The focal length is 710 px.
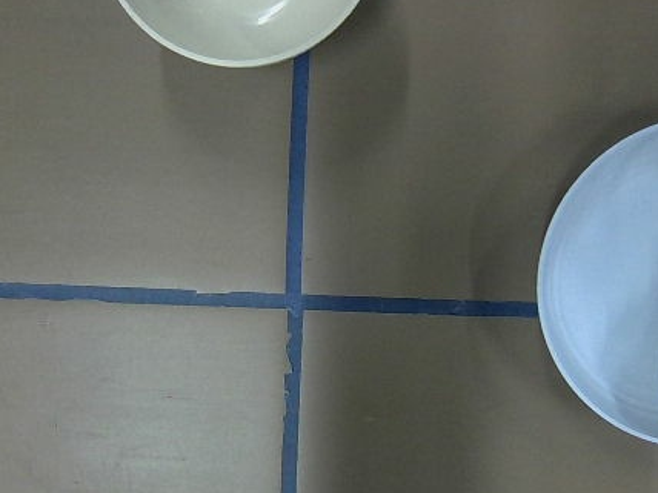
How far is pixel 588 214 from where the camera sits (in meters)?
0.444

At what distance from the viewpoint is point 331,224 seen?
17.74 inches

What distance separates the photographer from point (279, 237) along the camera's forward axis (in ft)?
1.478

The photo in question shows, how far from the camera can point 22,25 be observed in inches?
17.52

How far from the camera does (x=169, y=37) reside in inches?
15.16

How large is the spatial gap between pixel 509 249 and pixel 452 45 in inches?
5.19

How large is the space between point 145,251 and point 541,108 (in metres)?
0.264

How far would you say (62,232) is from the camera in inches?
17.67

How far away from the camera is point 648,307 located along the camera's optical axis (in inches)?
17.83

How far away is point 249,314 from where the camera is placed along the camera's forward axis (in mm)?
452

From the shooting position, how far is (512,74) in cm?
44.9

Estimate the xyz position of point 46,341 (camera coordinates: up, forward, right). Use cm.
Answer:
(-6.1, 45.1, -18.1)

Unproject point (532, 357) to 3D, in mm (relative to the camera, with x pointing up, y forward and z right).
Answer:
(-71, 455, 130)

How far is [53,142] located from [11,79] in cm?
4.6

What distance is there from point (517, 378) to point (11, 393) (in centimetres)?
32.5

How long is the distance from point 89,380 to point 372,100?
253 mm

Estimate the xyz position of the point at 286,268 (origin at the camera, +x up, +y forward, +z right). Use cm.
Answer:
(-1.4, 45.1, -2.7)

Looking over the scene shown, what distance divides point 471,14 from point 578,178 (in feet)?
0.398
